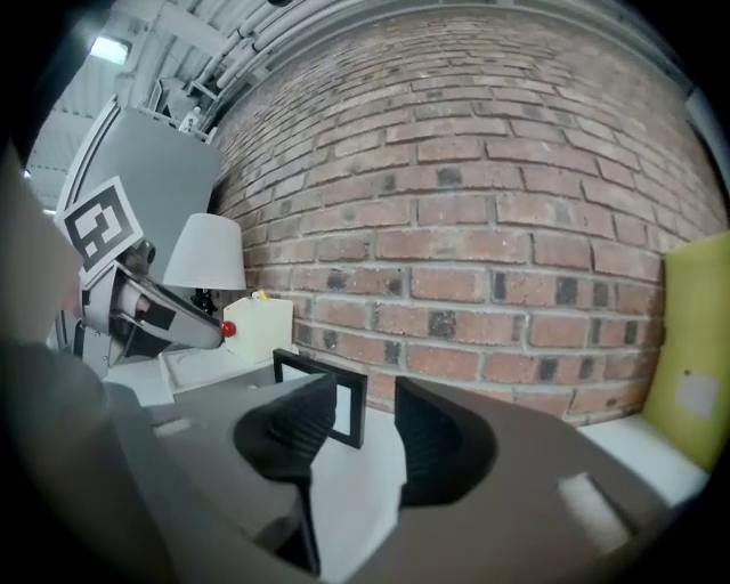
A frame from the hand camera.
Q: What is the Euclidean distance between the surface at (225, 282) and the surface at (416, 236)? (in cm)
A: 39.3 cm
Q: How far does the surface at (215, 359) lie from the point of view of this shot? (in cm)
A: 22.8 cm
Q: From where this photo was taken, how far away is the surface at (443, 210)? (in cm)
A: 23.9 cm
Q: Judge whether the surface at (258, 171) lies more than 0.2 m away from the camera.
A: yes
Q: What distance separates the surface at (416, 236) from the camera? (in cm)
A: 25.5 cm
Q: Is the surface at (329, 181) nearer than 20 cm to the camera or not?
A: no
